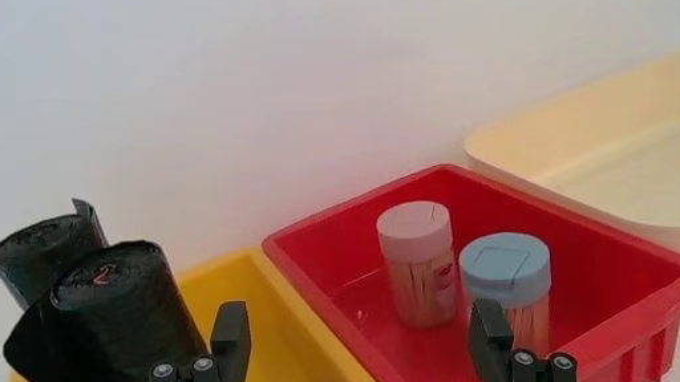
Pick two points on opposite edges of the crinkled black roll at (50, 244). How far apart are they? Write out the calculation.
Actual size: about 5.3 cm
Edges: (4, 282), (94, 211)
Size in pixels = sqrt((94 - 4)^2 + (282 - 211)^2) = 115 px
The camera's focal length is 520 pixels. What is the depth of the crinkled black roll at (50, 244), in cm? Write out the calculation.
Depth = focal length * actual size / size in pixels = 520 * 5.3 / 115 = 24.0 cm
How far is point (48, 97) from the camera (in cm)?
34.4
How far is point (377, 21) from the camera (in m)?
0.440
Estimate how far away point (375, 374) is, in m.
0.273
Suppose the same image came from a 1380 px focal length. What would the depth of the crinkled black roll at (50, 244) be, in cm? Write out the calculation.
Depth = focal length * actual size / size in pixels = 1380 * 5.3 / 115 = 63.6 cm
